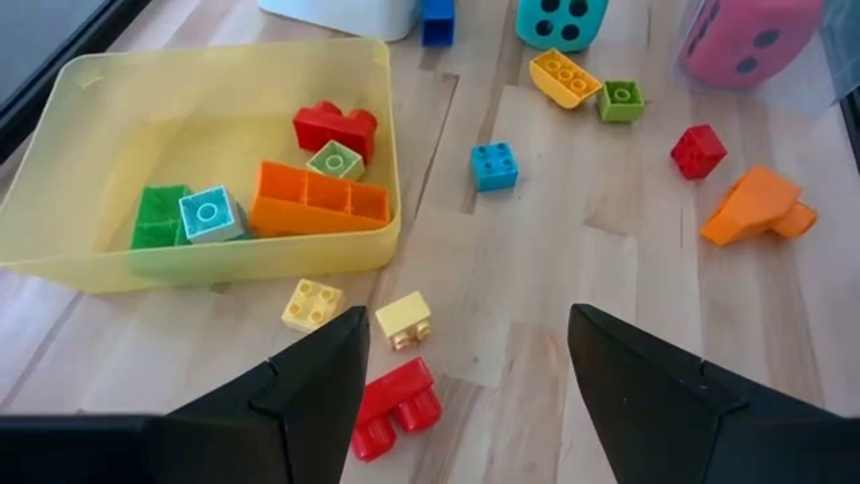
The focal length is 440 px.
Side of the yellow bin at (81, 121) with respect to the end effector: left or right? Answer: Left
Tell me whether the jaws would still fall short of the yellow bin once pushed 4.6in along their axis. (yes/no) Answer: Yes
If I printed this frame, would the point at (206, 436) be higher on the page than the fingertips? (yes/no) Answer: No
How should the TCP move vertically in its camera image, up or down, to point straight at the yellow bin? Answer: Up
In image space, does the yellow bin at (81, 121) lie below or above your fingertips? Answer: Above
